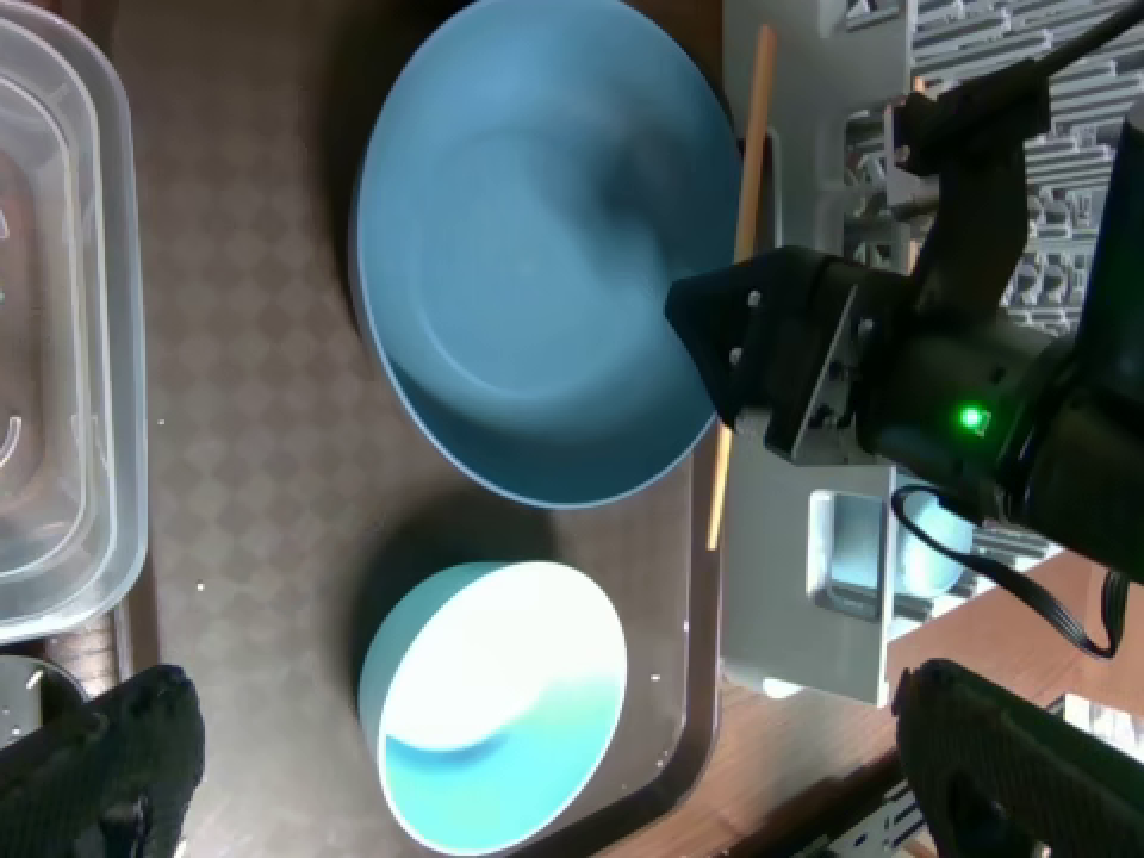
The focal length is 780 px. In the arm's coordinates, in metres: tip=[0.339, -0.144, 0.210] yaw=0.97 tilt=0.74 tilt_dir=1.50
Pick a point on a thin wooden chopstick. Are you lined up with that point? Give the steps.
Thin wooden chopstick: at (763, 67)
Spot straight below the gripper: (153, 473)
Offset right in the image ≈ 0.242 m
Offset up in the image ≈ 0.170 m
Image right, in the arm's axes = (cos(yaw), sin(yaw)) = (cos(0.97), sin(0.97)) = (0.565, 0.825)
Image up, in the arm's axes = (-sin(yaw), cos(yaw)) = (-0.825, 0.565)
Move = offset right × image right + offset up × image up = 0.242 × (0.565, 0.825) + 0.170 × (-0.825, 0.565) = (-0.004, 0.296) m
Target = tip + move = (0.339, -0.144) + (-0.004, 0.296) = (0.335, 0.152) m
Distance to move = √((-0.004)² + 0.296²) = 0.296 m
Lined up (within 0.02 m)? 0.296 ≥ 0.02, so no
